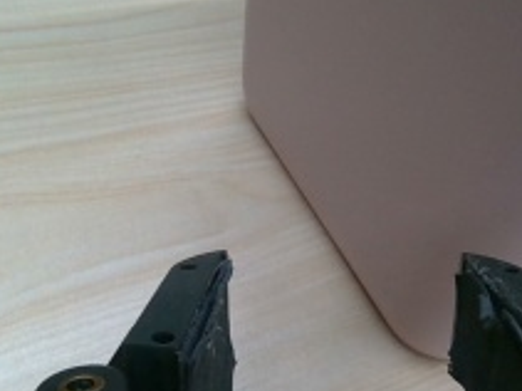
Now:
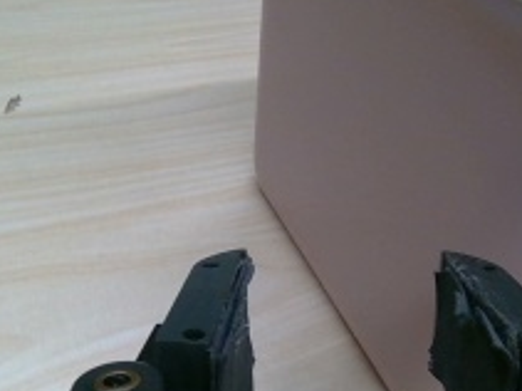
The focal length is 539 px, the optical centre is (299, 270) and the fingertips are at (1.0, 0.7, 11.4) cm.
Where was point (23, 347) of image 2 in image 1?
out of view
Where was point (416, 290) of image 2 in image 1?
[421, 236]
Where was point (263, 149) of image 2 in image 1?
[251, 74]
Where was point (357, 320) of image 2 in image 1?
[356, 255]
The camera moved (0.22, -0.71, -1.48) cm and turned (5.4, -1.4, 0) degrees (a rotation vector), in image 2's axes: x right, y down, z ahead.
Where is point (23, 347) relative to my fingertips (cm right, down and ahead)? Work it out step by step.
In image 1: out of view, so can't triangulate
Estimated depth ≈ 18.0 cm
Right of the camera = (x − centre x) × depth / focal length = (23 − 299) × 18.0 / 539 = -9.2 cm
Down from the camera = (y − centre y) × depth / focal length = (347 − 270) × 18.0 / 539 = 2.6 cm
From the fingertips = (right, down, depth) − fingertips = (-9.2, 2.6, 18.0) − (1.0, 0.7, 11.4) = (-10.2, 1.9, 6.6) cm
Would closing now pinch that exact spot? no
